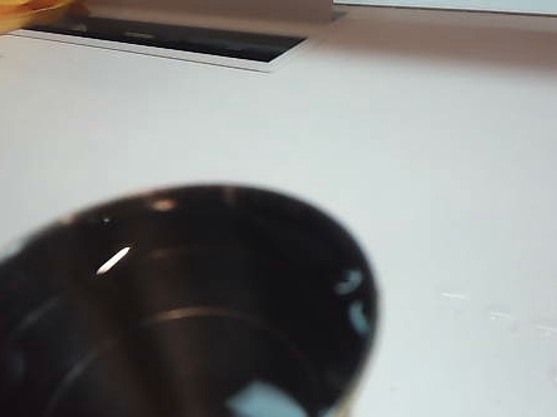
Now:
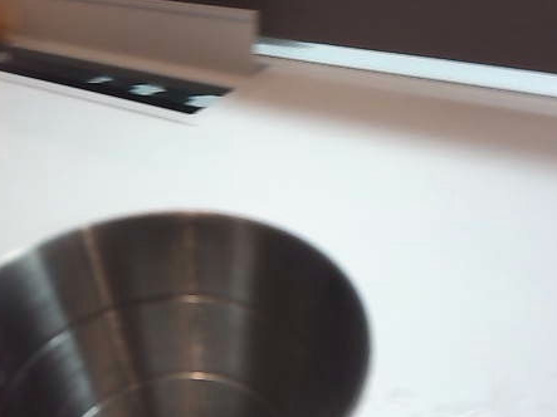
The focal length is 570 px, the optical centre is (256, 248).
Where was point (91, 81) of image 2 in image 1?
[166, 39]
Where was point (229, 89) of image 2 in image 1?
[305, 38]
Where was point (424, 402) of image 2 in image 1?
[520, 316]
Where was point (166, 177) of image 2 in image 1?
[240, 119]
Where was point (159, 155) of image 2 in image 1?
[233, 99]
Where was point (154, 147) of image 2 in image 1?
[228, 93]
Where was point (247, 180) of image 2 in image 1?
[323, 117]
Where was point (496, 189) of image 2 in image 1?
out of view
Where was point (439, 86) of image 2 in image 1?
[533, 20]
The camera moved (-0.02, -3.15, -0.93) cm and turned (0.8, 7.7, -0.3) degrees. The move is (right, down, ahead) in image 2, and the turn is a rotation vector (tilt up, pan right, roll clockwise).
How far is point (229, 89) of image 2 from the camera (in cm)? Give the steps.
In image 1: (305, 38)
Lens distortion: small
Without the rotation = (305, 38) rotated by (-0.8, -7.7, 0.3) degrees = (229, 48)
Parallax in y = 48 - 89 = -41 px
Pixels from centre = 48 - 248 = -200 px
Depth = (focal length × move down - pixels from centre × move ahead) / parallax = (570 × (-3.15) - (-200) × (-0.93)) / (-41) = (-1795.5 - 186) / (-41) = -1981.5 / (-41) = 48.3 cm
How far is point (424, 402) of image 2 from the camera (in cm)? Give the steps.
In image 1: (520, 316)
Lens distortion: small
Without the rotation = (520, 316) rotated by (-0.8, -7.7, 0.3) degrees = (432, 322)
Parallax in y = 322 - 402 = -80 px
Pixels from centre = 322 - 248 = 74 px
Depth = (focal length × move down - pixels from centre × move ahead) / parallax = (570 × (-3.15) - 74 × (-0.93)) / (-80) = (-1795.5 - (-68.82)) / (-80) = -1726.68 / (-80) = 21.6 cm
